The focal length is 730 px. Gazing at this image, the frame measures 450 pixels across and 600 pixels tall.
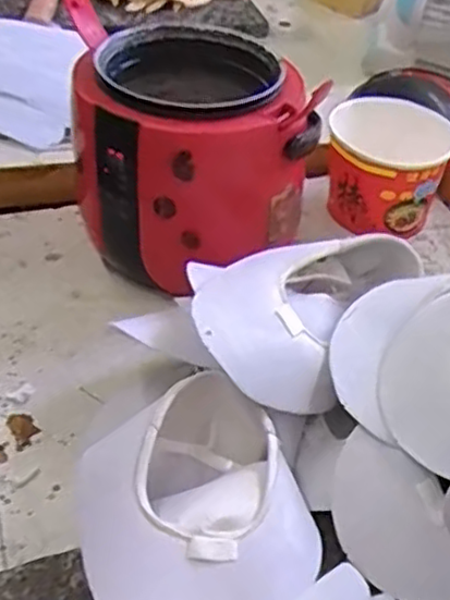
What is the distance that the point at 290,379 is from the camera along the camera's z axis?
446 mm

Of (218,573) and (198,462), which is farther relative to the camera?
(198,462)

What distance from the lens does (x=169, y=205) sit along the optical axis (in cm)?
56.0

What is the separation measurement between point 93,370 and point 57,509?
4.82 inches

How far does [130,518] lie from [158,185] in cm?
25.1

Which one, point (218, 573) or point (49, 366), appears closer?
point (218, 573)

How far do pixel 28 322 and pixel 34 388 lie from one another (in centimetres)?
6.8

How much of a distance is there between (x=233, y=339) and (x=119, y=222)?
19.8cm

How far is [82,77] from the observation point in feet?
1.967

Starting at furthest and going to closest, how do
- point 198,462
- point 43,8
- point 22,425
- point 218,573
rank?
point 43,8
point 22,425
point 198,462
point 218,573

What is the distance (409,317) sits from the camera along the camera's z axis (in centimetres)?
45.2

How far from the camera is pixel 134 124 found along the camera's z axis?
1.751 feet

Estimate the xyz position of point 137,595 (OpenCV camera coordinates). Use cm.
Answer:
(-4.7, 15.9, 38.3)

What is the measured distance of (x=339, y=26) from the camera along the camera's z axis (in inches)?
40.42

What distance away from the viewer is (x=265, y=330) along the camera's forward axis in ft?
1.477

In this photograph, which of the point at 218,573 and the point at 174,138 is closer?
the point at 218,573

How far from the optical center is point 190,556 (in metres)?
0.385

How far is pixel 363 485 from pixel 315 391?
0.067m

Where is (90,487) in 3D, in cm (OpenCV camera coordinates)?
(-7.6, 10.8, 41.8)

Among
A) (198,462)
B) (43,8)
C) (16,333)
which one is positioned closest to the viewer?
(198,462)

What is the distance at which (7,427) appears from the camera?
0.516 m

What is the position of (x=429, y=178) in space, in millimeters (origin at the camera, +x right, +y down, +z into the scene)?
(187, -110, 664)
